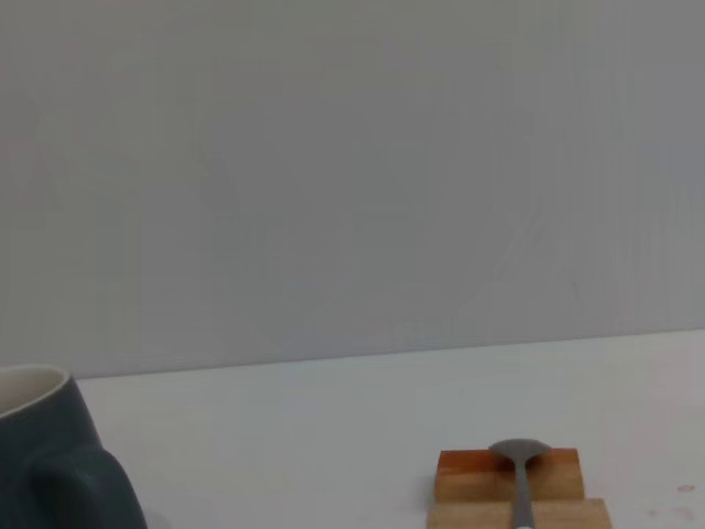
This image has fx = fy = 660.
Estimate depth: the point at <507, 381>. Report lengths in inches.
~17 in
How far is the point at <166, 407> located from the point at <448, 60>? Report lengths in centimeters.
~31 cm
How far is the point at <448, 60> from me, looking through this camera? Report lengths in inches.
~18 in
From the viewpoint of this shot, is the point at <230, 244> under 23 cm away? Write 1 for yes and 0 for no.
0
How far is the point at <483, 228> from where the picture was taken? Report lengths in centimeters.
~49 cm
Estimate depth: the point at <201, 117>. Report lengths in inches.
~19 in
